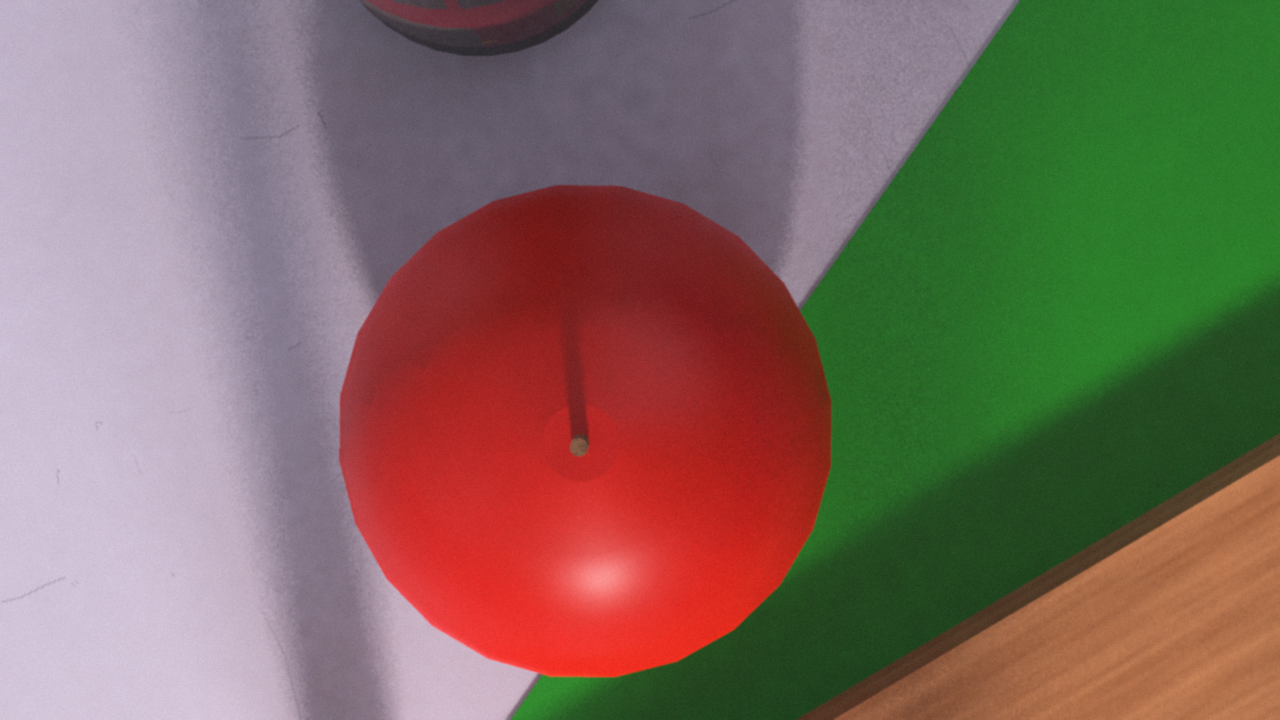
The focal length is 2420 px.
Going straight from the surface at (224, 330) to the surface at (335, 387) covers 21 mm.
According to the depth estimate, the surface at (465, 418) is 343 mm from the camera.
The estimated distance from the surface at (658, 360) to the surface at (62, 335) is 122 mm.
